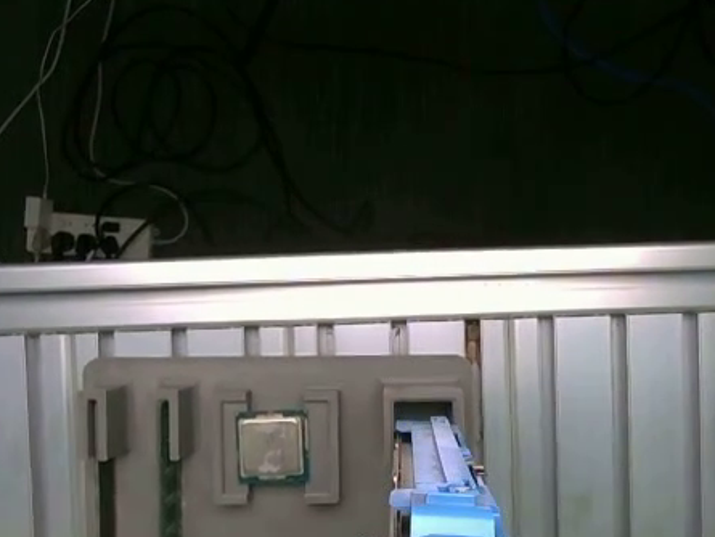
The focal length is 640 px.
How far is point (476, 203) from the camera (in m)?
1.18
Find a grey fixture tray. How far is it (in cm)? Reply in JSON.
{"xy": [359, 386], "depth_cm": 33.7}
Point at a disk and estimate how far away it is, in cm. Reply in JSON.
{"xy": [436, 465], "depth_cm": 18.9}
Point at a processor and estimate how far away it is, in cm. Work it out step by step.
Location: (273, 446)
Edges: (270, 414), (272, 483)
Span in the image = √((272 − 270)² + (483 − 414)²) = 69 px
Physical span ≈ 3.6 cm
Depth = focal length × physical span / span in the image = 640 × 3.6 / 69 = 33.4 cm
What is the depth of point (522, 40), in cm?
117.1
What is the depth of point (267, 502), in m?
0.34
